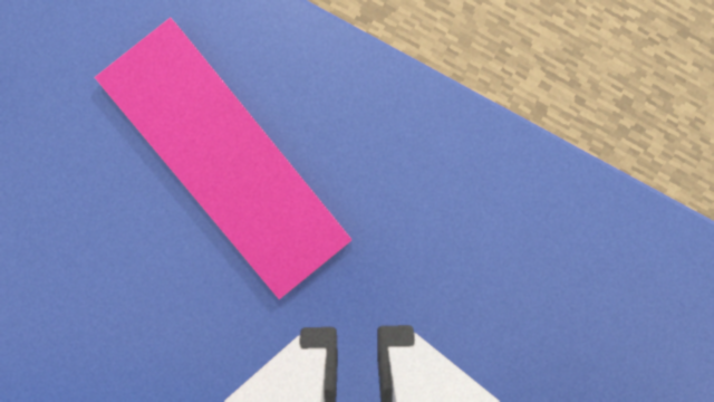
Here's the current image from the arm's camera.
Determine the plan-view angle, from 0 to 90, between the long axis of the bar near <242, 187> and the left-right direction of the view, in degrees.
51°
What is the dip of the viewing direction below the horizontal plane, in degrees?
87°
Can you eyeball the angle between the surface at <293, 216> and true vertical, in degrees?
90°
